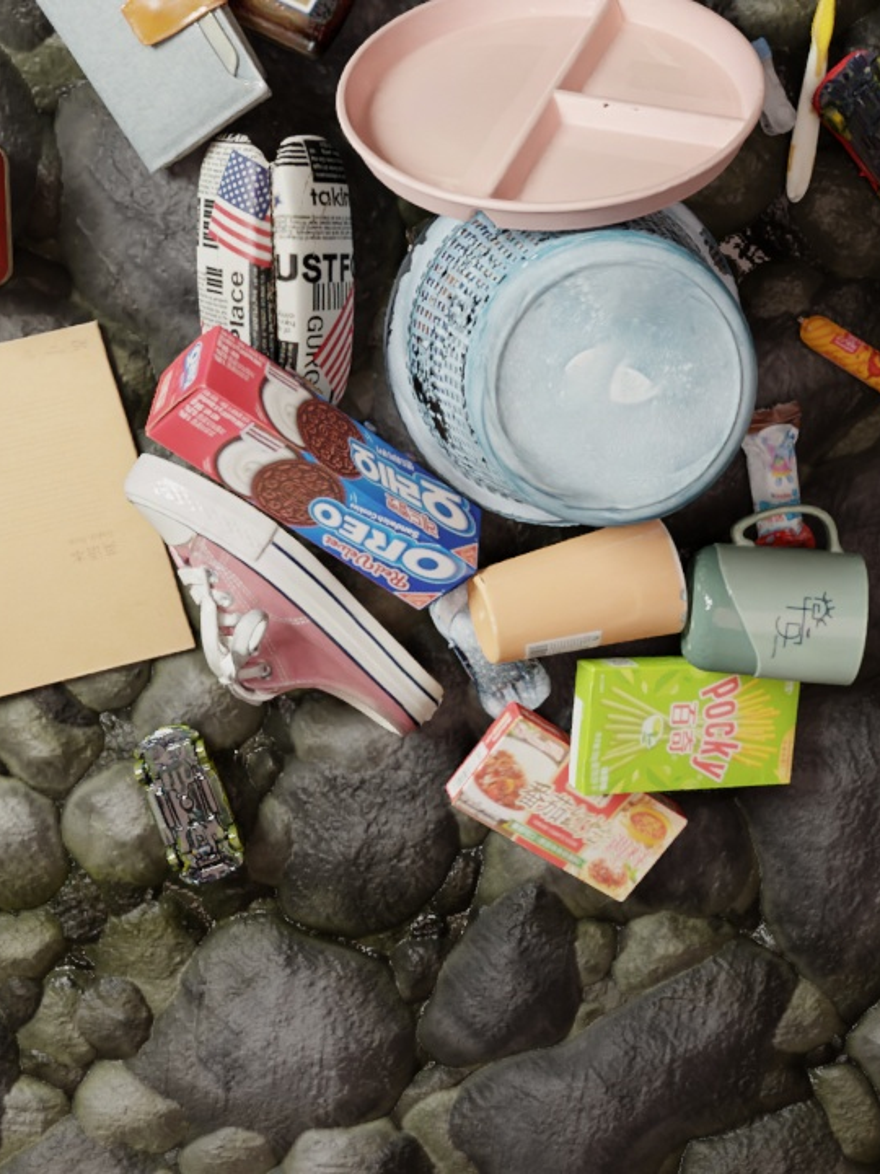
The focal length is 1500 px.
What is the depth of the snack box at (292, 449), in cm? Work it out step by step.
Edge pixels: (163, 371), (473, 575)
True span ≈ 21.8 cm
Span in the image = √((473 − 163)² + (575 − 371)²) = 371 px
Depth = focal length × true span / span in the image = 1500 × 21.8 / 371 = 88.1 cm
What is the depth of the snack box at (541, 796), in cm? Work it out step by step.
Edge pixels: (474, 747), (652, 867)
True span ≈ 14.2 cm
Span in the image = √((652 − 474)² + (867 − 747)²) = 215 px
Depth = focal length × true span / span in the image = 1500 × 14.2 / 215 = 99.1 cm
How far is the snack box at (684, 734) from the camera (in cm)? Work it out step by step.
Edge pixels: (572, 724), (796, 724)
True span ≈ 14.7 cm
Span in the image = 796 − 572 = 224 px
Depth = focal length × true span / span in the image = 1500 × 14.7 / 224 = 98.4 cm
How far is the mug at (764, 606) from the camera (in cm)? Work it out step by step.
Edge pixels: (688, 596), (869, 596)
True span ≈ 11.4 cm
Span in the image = 869 − 688 = 181 px
Depth = focal length × true span / span in the image = 1500 × 11.4 / 181 = 94.5 cm
